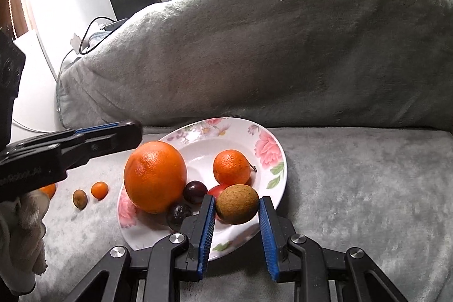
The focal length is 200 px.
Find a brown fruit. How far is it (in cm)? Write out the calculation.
Position in the image: (237, 202)
Edge pixels: (215, 204), (258, 204)
Size in pixels = 258 - 215 = 43 px
Actual size ≈ 2.6 cm
Distance = focal length × actual size / size in pixels = 200 × 2.6 / 43 = 12.1 cm
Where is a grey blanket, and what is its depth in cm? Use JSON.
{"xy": [294, 47], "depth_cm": 17.6}
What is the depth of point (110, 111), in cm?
33.9
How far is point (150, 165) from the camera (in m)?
0.160
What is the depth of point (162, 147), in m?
0.179
